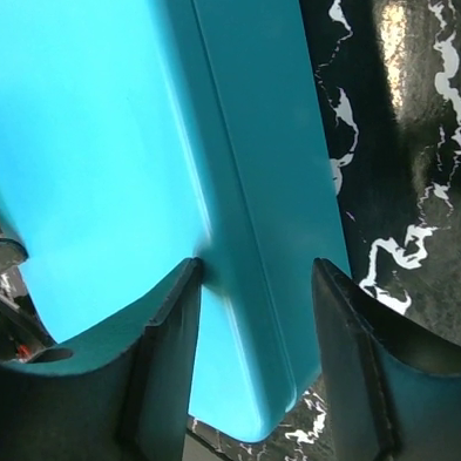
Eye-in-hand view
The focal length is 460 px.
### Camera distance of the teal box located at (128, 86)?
~0.137 m

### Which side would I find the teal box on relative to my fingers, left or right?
left

